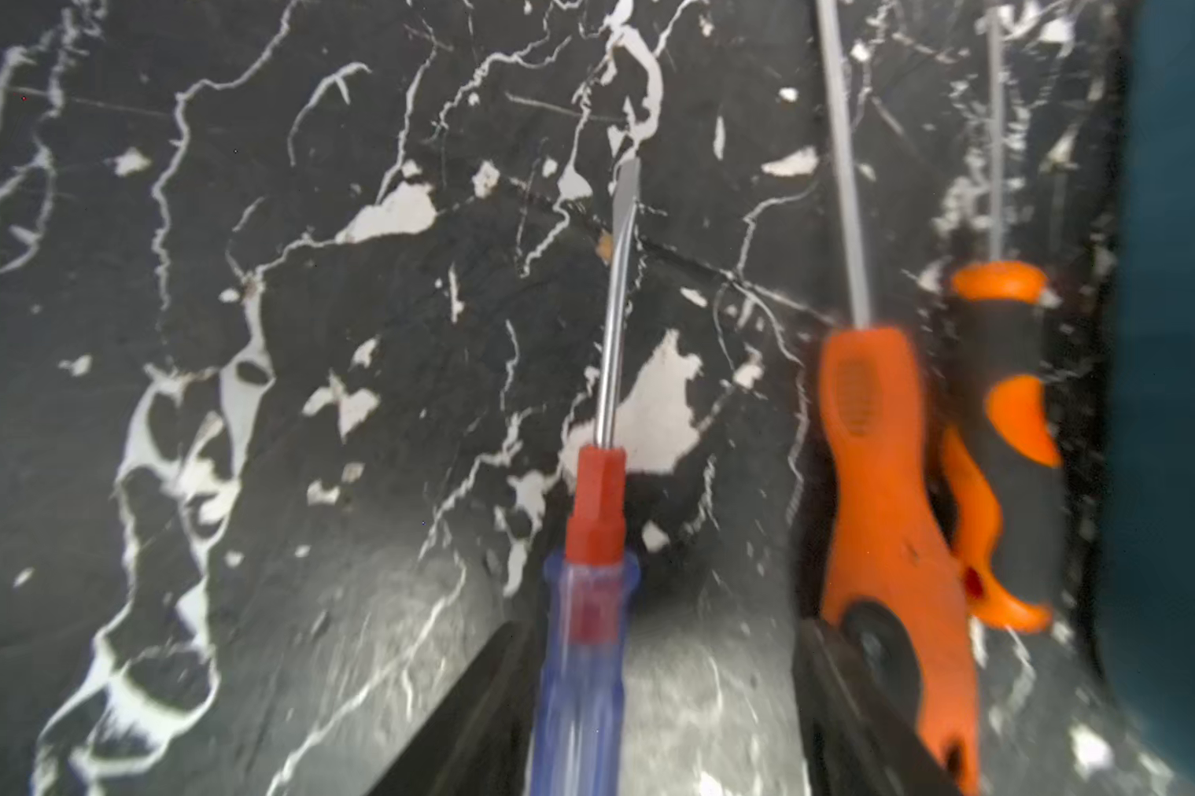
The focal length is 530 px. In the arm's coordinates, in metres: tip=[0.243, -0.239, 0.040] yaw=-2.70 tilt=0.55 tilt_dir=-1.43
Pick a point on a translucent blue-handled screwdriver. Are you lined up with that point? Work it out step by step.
Translucent blue-handled screwdriver: at (595, 511)
Spot straight below the gripper: (648, 584)
Offset right in the image ≈ -0.013 m
Offset up in the image ≈ 0.019 m
Image right, in the arm's axes = (cos(yaw), sin(yaw)) = (cos(-2.70), sin(-2.70)) = (-0.904, -0.427)
Image up, in the arm's axes = (-sin(yaw), cos(yaw)) = (0.427, -0.904)
Move = offset right × image right + offset up × image up = -0.013 × (-0.904, -0.427) + 0.019 × (0.427, -0.904) = (0.020, -0.012) m
New position = tip + move = (0.243, -0.239) + (0.020, -0.012) = (0.263, -0.251) m
Length of the move = √(0.020² + (-0.012)²) = 0.023 m
Lined up (within 0.02 m)? 0.023 ≥ 0.02, so no
